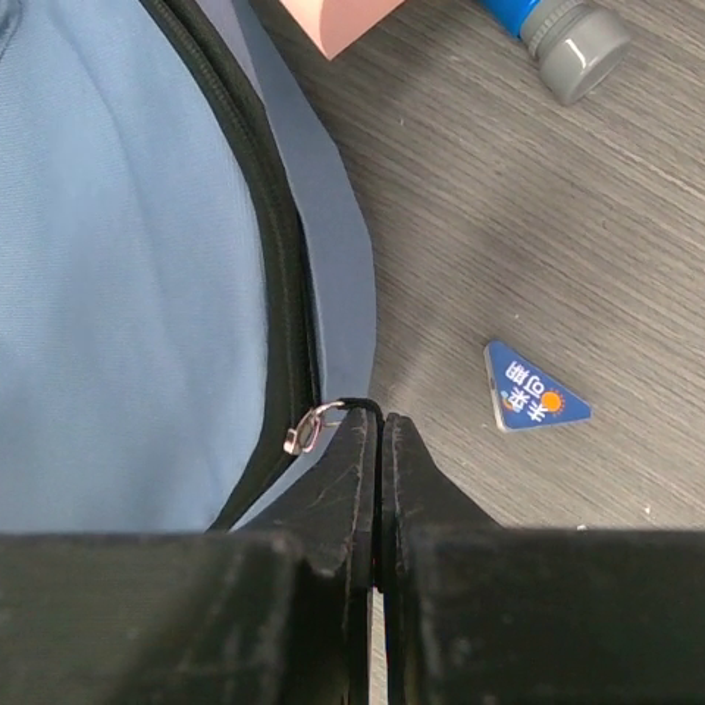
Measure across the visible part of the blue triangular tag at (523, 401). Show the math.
Real size ≈ 2.9 cm
Edge pixels: (504, 429), (543, 373)
Size in pixels = √((543 - 504)² + (429 - 373)²) = 68 px
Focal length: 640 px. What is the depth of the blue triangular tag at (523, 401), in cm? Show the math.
Distance from the camera = focal length · real size / size in pixels = 640 · 2.9 / 68 = 27.3 cm
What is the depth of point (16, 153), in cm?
24.7
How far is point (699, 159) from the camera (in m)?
0.254
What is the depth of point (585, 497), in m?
0.272
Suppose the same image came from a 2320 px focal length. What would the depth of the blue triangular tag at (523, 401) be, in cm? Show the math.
Distance from the camera = focal length · real size / size in pixels = 2320 · 2.9 / 68 = 98.9 cm
